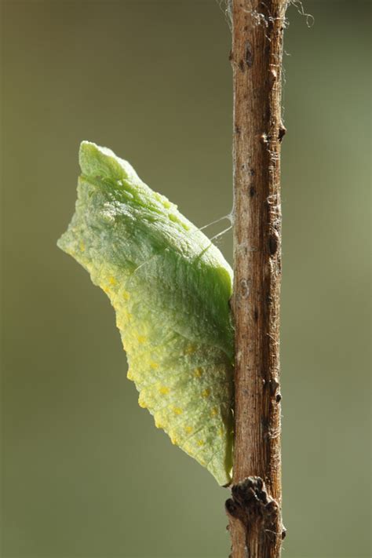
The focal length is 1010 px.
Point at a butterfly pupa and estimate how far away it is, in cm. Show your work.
Location: (162, 304)
Opposite edges: (93, 144), (230, 478)
Size in pixels = sqrt((230 - 93)^2 + (478 - 144)^2) = 361 px
Physical size ≈ 2.9 cm
Distance from the camera = focal length * physical size / size in pixels = 1010 * 2.9 / 361 = 8.1 cm
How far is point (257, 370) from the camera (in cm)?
7.4
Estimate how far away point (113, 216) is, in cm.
8.2
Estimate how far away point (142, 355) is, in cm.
8.0
